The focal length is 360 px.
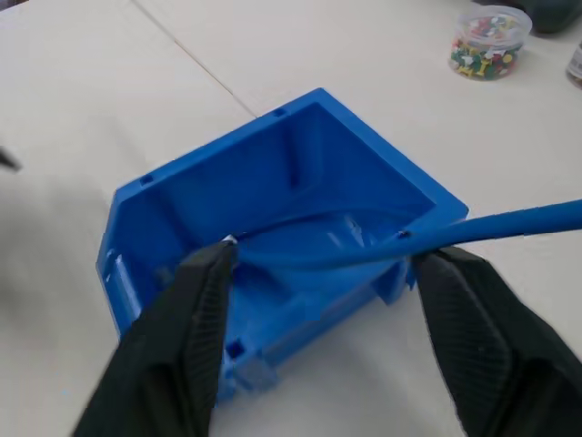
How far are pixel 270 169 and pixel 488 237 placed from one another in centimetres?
16.8

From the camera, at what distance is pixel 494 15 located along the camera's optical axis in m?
0.346

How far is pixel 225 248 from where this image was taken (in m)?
0.094

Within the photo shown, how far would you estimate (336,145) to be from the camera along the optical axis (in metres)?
0.217

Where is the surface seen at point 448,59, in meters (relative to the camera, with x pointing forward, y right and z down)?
(0.364, 0.167, -0.167)

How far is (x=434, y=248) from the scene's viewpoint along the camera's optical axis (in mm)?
83

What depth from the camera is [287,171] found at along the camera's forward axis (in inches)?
9.27

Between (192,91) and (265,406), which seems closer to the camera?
(265,406)

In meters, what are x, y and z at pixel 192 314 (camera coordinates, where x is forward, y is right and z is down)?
(0.065, -0.017, 0.017)

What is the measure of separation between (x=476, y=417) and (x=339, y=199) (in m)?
0.185

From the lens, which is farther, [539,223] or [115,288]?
[115,288]

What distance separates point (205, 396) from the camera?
0.231 ft

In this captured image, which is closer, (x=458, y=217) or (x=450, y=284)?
(x=450, y=284)

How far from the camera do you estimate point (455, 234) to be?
7.7 centimetres

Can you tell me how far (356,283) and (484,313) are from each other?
8.6 cm

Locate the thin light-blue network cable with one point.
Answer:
[510, 224]

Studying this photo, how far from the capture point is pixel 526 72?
0.346 metres

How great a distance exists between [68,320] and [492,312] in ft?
0.870
